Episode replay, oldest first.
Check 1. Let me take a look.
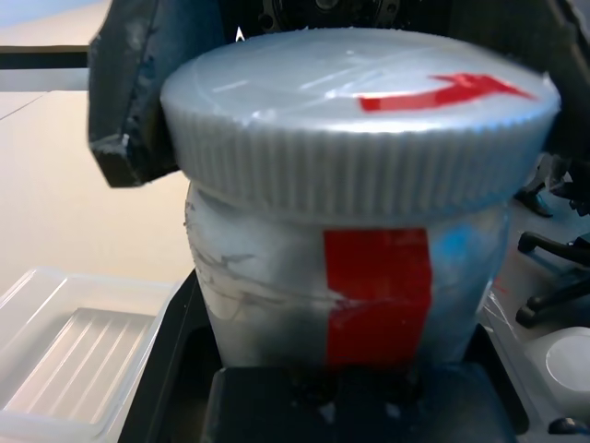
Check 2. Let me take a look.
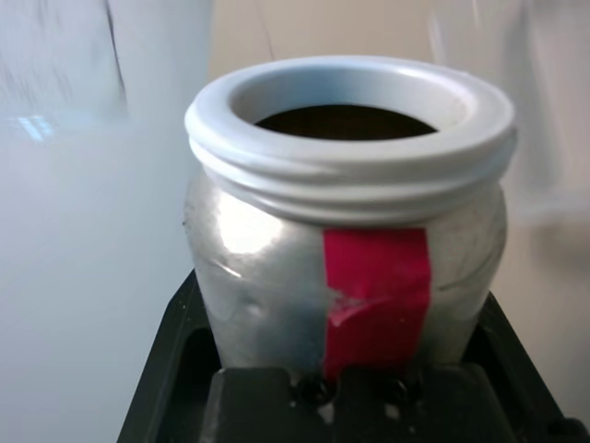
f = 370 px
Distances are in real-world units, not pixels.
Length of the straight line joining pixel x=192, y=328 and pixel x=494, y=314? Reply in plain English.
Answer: Around 2.6 inches.
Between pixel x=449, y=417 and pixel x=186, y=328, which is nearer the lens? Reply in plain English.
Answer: I'd say pixel x=449, y=417.
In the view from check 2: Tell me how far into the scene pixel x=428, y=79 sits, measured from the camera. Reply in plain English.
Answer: Roughly 2.9 inches from the viewpoint.
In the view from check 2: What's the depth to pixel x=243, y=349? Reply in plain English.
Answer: About 2.7 inches from the camera.
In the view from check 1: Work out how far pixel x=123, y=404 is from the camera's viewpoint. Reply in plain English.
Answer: It's 7.7 inches away.
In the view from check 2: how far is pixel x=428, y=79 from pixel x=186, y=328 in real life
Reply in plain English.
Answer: Estimated: 2.9 inches.
